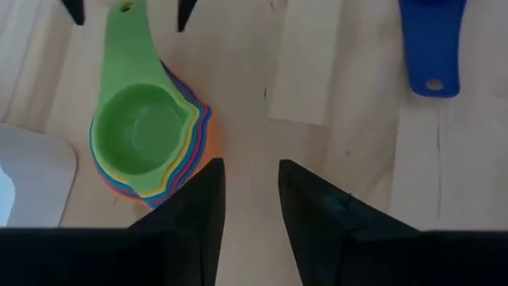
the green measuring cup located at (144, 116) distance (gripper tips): 10 centimetres.
